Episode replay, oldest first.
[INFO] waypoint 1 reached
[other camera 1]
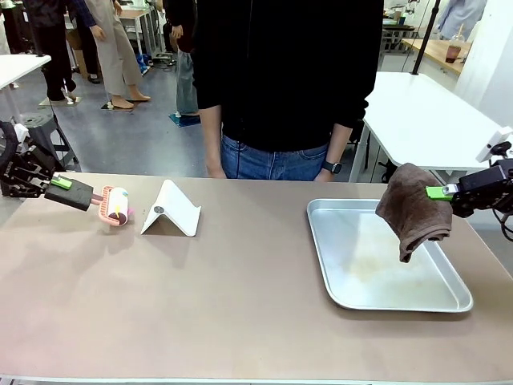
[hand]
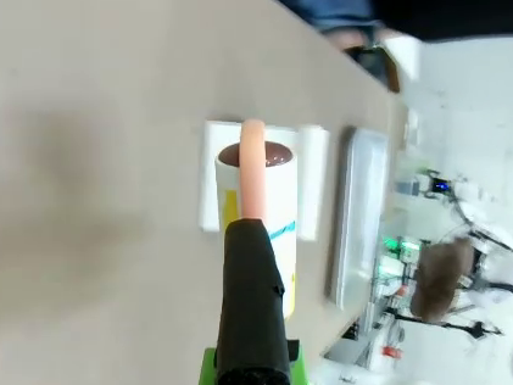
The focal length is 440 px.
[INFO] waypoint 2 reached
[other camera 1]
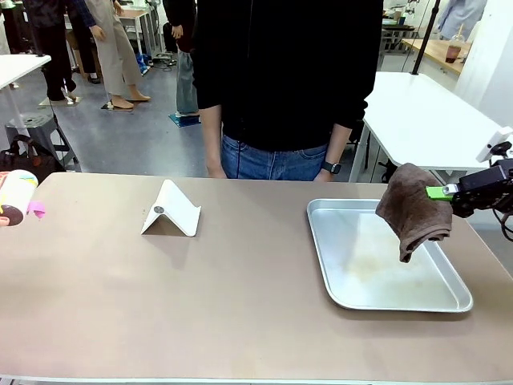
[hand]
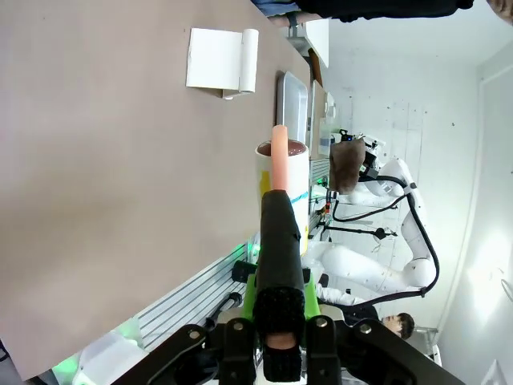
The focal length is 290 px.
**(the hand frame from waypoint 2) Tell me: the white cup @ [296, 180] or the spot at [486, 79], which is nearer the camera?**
The white cup @ [296, 180].

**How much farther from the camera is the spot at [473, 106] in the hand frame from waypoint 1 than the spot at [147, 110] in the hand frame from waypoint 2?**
307.2 cm.

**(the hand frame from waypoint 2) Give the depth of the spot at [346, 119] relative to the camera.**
Around 368.0 cm.

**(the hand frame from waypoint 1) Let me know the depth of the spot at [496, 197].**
Around 336.5 cm.

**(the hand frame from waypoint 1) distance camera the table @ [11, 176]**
Around 23.5 cm.

